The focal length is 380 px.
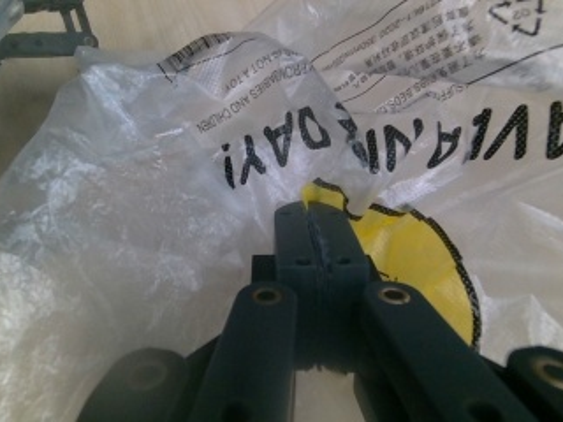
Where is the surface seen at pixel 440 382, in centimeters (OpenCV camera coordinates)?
(2.2, 2.3, 5.3)

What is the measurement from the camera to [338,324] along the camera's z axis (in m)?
0.082

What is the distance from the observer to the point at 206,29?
0.804 feet

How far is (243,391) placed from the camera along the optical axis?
0.051 m

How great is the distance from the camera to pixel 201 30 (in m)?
0.244

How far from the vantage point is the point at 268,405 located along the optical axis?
4.9cm

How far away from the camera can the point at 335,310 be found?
82 millimetres

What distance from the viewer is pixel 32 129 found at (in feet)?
0.756

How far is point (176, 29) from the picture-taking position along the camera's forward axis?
0.802ft

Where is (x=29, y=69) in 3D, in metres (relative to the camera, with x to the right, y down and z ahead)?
(-0.161, -0.090, 0.237)
